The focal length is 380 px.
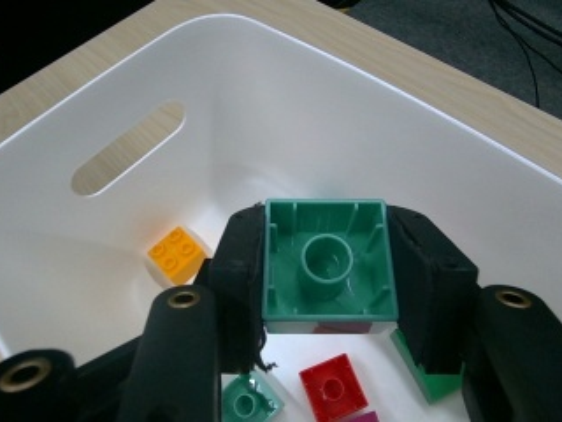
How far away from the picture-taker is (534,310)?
6.4cm

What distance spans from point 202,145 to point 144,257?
0.098 meters

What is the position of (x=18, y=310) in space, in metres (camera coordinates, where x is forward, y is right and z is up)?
(0.163, -0.111, -0.042)

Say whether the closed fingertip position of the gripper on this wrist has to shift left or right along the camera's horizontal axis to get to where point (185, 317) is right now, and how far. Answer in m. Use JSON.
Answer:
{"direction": "left", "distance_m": 0.028}

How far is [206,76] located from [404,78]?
0.222 m

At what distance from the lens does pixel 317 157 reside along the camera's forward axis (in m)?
0.265

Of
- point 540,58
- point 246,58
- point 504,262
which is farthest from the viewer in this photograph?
point 540,58

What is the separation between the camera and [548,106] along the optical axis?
1.188 metres

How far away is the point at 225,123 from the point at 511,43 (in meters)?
1.472

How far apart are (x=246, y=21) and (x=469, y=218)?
162 mm

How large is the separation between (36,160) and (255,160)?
15.9 centimetres

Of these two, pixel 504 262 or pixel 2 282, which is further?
pixel 504 262

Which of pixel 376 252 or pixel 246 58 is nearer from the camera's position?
pixel 376 252

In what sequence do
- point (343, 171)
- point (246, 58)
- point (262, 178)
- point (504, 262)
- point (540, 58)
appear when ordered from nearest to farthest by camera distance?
1. point (504, 262)
2. point (246, 58)
3. point (343, 171)
4. point (262, 178)
5. point (540, 58)

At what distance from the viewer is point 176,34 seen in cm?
21.3

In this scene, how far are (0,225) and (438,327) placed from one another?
0.679 ft

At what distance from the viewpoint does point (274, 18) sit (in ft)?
1.462

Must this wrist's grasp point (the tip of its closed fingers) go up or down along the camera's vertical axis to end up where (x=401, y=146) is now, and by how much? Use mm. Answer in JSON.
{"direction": "up", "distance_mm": 40}

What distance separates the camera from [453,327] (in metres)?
0.074

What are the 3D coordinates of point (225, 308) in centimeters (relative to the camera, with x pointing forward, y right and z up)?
(7.5, -1.1, -1.9)

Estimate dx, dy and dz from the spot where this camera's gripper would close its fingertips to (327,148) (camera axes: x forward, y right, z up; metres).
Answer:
(0.136, 0.019, 0.047)

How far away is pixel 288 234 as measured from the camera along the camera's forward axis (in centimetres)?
10.6

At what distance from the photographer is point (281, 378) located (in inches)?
9.94

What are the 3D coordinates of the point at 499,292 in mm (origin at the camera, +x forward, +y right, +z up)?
(69, 40, -15)

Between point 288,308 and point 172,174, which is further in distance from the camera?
point 172,174

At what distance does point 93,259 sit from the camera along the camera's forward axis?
260 mm

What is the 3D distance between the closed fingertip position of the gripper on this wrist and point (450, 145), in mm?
97
